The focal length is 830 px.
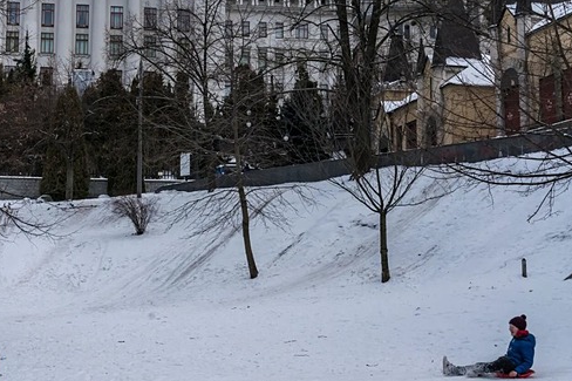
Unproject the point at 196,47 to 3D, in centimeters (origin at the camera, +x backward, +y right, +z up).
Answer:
(-3385, -370, 590)

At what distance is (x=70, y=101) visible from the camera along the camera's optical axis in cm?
4434

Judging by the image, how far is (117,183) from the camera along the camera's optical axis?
45754 millimetres

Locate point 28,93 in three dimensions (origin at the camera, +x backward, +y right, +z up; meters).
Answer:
(-52.46, -16.55, 6.26)

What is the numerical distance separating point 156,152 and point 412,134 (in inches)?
510

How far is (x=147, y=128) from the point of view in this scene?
3882 centimetres

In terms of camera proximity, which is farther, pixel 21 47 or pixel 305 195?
pixel 21 47

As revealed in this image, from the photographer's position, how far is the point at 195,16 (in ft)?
101

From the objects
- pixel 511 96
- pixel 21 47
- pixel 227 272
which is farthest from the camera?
pixel 21 47

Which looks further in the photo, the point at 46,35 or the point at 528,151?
the point at 46,35

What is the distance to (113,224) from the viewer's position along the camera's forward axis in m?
35.8

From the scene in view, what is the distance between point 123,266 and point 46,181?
1566cm

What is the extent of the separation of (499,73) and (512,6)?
2.74 m

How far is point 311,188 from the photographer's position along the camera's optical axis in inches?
1175

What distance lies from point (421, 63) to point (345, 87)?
12981mm

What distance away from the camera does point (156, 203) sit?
35860 millimetres

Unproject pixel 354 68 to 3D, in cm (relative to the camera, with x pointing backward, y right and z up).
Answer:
(-2517, 208, 371)

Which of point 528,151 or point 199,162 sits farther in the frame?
point 199,162

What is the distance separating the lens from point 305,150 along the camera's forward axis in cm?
3763

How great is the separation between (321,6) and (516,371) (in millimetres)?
21511

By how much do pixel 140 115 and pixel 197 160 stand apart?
2.78 meters

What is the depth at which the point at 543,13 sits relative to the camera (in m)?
10.8

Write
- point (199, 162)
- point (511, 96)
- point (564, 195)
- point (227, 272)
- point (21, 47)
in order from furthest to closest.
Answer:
1. point (21, 47)
2. point (199, 162)
3. point (227, 272)
4. point (564, 195)
5. point (511, 96)
